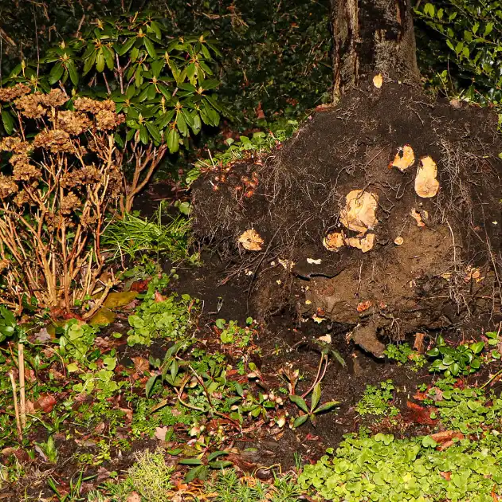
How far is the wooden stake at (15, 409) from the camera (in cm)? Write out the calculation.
Endpoints: (11, 369), (20, 441)
Physical size ≈ 39.4 cm
Size in pixels = √((20 − 11)² + (441 − 369)²) = 73 px
Focal length ≈ 650 px
Depth = focal length × physical size ÷ size in pixels = 650 × 39.4 ÷ 73 = 350.8 cm
